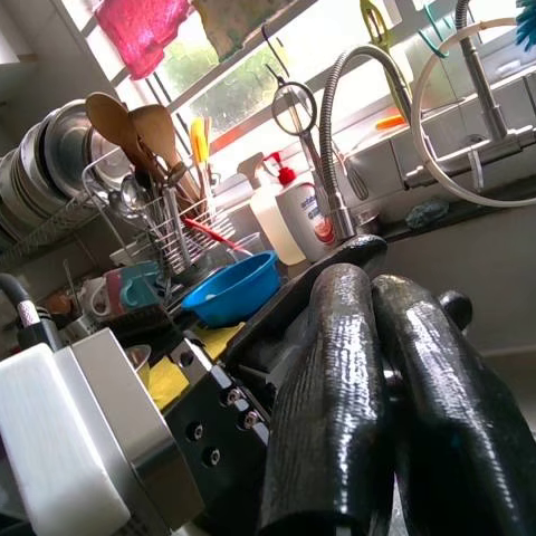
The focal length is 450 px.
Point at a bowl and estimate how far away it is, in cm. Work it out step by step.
Location: (232, 295)
Edges: (200, 317), (275, 267)
Size in the image = √((275 − 200)² + (317 − 267)²) = 90 px
True size ≈ 13.3 cm
Distance from the camera = focal length × true size ÷ size in the image = 450 × 13.3 ÷ 90 = 66.5 cm
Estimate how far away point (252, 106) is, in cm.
77.6
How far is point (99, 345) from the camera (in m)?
0.11
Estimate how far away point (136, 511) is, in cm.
9.3
